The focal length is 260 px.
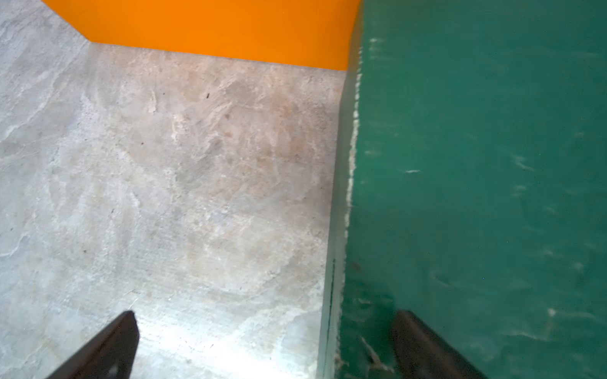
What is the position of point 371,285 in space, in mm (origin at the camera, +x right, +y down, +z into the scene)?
(23, 32, 99)

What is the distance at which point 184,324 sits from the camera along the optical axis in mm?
217

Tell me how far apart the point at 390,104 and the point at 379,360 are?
0.091m

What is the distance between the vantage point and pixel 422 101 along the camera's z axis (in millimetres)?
115

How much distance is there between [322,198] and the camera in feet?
0.750

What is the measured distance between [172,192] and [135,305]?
0.099 meters

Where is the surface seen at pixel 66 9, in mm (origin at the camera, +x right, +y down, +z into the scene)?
(-210, -149, 198)

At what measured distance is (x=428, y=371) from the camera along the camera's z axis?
0.277 feet

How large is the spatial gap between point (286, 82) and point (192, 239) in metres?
0.162

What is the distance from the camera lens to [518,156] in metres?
0.111

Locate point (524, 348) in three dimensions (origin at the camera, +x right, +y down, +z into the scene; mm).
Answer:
(69, 47, 94)

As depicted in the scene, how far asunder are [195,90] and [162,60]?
0.163 ft

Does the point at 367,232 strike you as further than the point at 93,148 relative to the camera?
No

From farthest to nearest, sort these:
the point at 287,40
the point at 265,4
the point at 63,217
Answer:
the point at 63,217
the point at 287,40
the point at 265,4

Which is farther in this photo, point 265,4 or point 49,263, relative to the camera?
point 49,263

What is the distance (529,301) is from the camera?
98 millimetres

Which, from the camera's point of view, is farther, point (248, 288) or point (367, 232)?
point (248, 288)

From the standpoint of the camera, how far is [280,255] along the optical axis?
0.223 m

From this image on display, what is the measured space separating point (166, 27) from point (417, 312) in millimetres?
259

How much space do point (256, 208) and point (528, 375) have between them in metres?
0.181

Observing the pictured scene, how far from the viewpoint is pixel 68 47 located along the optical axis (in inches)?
9.85

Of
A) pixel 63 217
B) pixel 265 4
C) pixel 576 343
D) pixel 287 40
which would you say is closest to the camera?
pixel 576 343

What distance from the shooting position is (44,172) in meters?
0.235
